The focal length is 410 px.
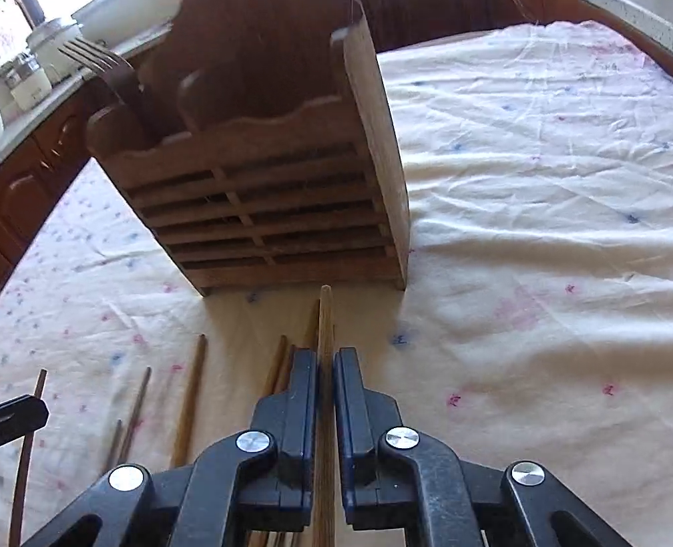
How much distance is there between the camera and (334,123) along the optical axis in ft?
0.515

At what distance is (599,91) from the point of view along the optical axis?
0.298 metres

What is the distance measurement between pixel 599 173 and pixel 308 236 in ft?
0.674

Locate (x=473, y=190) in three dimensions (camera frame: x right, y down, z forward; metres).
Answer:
(0.093, -0.055, 0.263)

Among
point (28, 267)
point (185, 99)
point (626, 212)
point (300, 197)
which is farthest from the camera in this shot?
point (28, 267)

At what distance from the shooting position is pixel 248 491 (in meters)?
0.068

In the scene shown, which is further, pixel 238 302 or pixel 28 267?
pixel 28 267

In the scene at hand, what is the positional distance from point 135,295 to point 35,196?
3.586ft

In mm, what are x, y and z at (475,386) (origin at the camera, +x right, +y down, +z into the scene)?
(65, 53, 179)

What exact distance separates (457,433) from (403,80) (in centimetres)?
35.8

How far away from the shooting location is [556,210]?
0.229 m

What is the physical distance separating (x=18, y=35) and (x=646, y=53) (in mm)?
2573

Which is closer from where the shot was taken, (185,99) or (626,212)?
(185,99)

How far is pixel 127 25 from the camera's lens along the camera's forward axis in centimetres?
152.9

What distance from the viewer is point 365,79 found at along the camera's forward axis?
16.2cm

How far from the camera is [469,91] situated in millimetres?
350

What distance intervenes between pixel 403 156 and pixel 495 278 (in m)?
0.137

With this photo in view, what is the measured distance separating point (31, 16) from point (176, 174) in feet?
8.220

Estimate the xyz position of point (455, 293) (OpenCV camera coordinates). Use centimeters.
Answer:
(6.4, 1.1, 21.6)

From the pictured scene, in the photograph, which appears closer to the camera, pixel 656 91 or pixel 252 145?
pixel 252 145

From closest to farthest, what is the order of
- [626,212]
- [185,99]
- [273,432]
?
[273,432] → [185,99] → [626,212]

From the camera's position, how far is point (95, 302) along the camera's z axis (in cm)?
30.2

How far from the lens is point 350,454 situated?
0.074m
